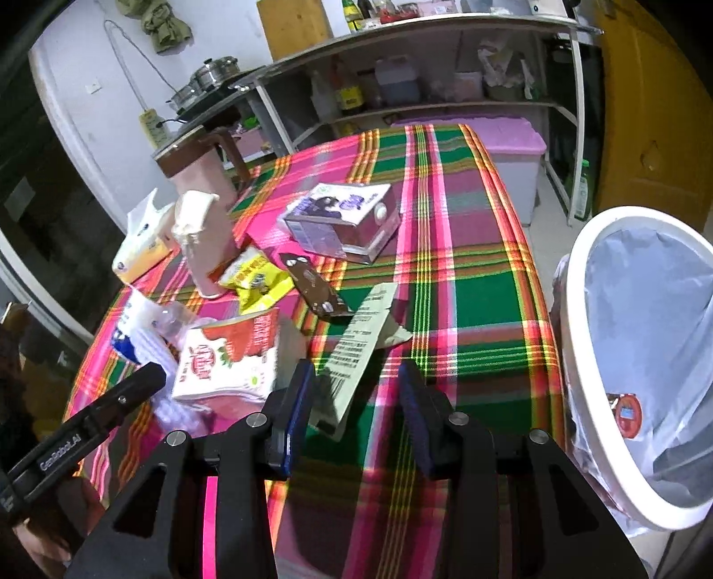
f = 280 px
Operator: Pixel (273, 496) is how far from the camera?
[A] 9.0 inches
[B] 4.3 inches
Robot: [B] 4.3 inches
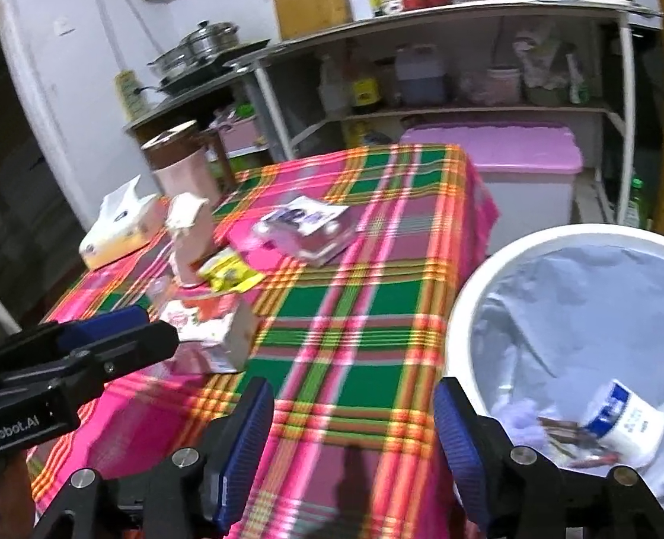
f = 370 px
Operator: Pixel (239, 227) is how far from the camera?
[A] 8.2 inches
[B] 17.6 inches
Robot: [B] 17.6 inches
